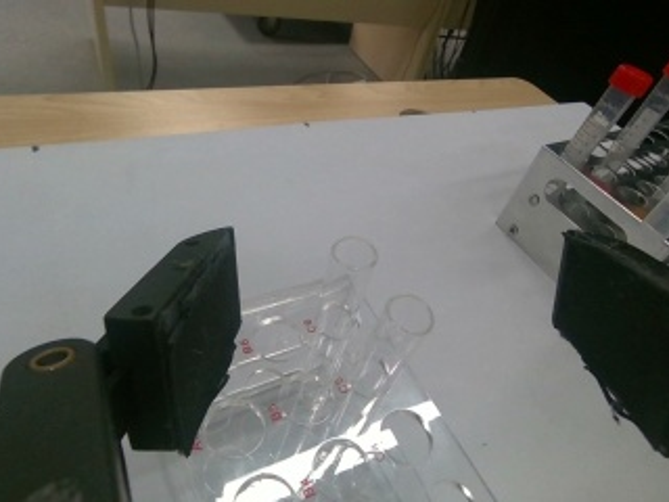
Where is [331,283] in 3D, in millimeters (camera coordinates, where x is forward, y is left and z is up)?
(150, 1, -11)

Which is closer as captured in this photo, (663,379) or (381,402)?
(663,379)

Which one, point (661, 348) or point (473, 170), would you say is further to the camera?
point (473, 170)

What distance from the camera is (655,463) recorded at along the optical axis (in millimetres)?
232

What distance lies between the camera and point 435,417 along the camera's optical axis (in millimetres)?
152

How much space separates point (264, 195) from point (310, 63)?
6.370 feet

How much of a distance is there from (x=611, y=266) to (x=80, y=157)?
320mm

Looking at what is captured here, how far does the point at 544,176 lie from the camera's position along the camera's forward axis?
0.304 m

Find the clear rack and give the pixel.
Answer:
(327, 417)

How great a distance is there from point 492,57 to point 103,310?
4.735 ft

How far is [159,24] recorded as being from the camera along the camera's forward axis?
2.045 metres

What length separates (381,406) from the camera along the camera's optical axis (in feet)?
0.497

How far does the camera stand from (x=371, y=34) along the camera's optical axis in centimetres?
211.9

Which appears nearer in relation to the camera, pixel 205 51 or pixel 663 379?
pixel 663 379

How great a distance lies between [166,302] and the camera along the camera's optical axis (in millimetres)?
68

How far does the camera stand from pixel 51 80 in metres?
1.574

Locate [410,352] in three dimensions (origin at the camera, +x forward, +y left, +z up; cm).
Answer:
(13.5, -2.3, -3.0)
